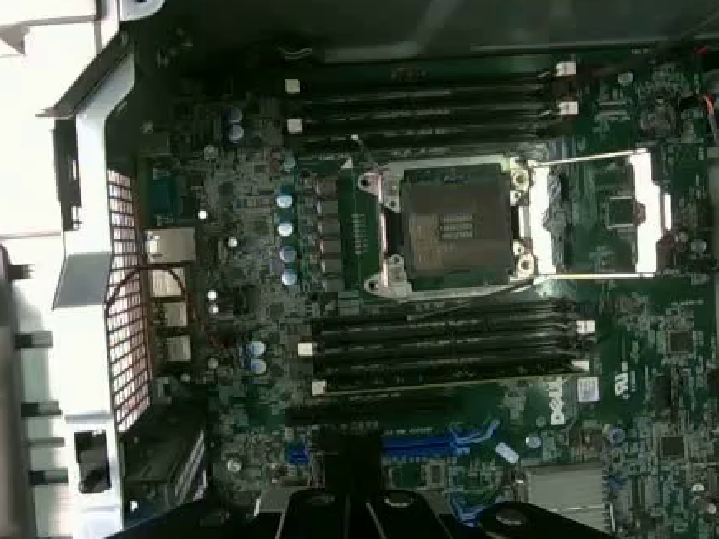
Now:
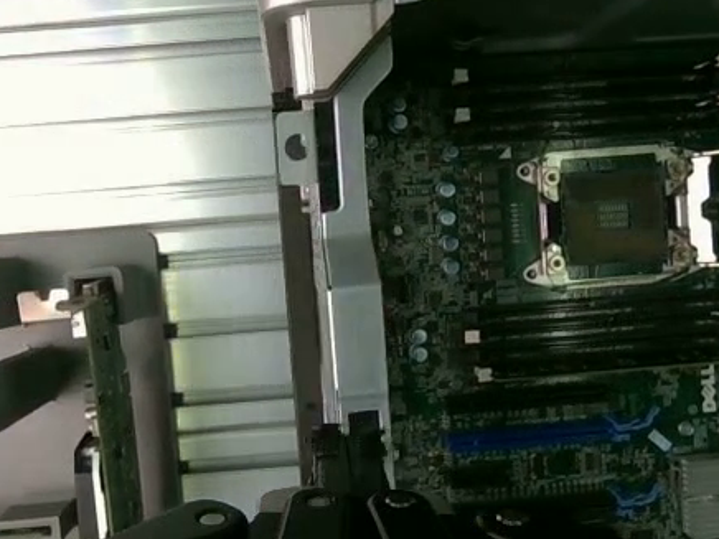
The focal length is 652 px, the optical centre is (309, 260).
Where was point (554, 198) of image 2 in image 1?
[396, 209]
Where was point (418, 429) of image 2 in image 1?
[260, 441]
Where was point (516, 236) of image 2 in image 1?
[359, 247]
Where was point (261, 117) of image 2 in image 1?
hidden
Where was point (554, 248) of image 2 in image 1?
[396, 259]
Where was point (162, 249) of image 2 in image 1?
[13, 260]
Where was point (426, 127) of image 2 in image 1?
[266, 137]
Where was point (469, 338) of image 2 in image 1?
[302, 351]
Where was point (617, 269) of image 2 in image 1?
[462, 280]
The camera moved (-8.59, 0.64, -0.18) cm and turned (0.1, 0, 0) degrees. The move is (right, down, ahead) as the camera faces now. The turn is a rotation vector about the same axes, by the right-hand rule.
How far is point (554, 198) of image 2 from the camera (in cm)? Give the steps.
In image 1: (396, 209)
Lens distortion: small
With the camera's turn undone = (396, 209) rotated by (-0.1, 0, 0) degrees = (396, 210)
Shift in x = 396 - 554 = -158 px
Pixels from centre = 396 - 309 = 87 px
Depth = (focal length * move right - pixels from centre * move ahead) / shift = (652 * (-8.59) - 87 * (-0.18)) / (-158) = (-5600.68 - (-15.66)) / (-158) = -5585.02 / (-158) = 35.3 cm
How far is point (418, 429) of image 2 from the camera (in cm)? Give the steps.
In image 1: (260, 441)
Lens distortion: small
With the camera's turn undone = (260, 441) rotated by (-0.1, 0, 0) degrees = (260, 442)
Shift in x = 260 - 418 = -158 px
Pixels from centre = 260 - 309 = -49 px
Depth = (focal length * move right - pixels from centre * move ahead) / shift = (652 * (-8.59) - (-49) * (-0.18)) / (-158) = (-5600.68 - 8.82) / (-158) = -5609.5 / (-158) = 35.5 cm
